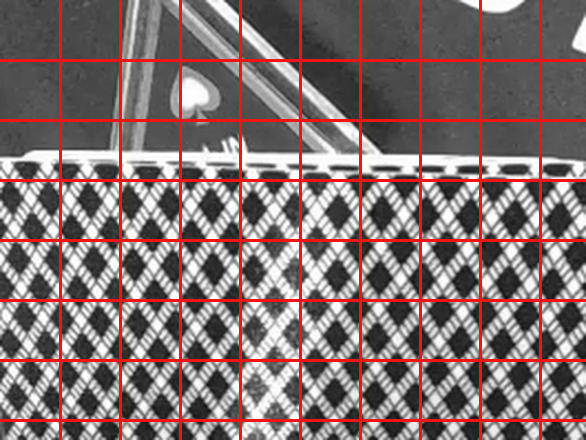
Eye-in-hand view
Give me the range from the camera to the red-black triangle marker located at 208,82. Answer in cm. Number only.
21.8
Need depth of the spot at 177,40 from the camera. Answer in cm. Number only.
21.8
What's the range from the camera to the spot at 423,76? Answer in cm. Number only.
21.6
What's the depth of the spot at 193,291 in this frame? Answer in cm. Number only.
9.6
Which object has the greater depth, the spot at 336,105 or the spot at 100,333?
spot at 336,105
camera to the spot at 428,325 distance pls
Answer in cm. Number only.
9.4
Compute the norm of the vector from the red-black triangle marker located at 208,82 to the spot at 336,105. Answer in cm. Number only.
2.9
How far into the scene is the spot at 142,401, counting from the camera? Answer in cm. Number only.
9.8
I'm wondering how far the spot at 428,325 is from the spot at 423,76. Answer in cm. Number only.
13.1
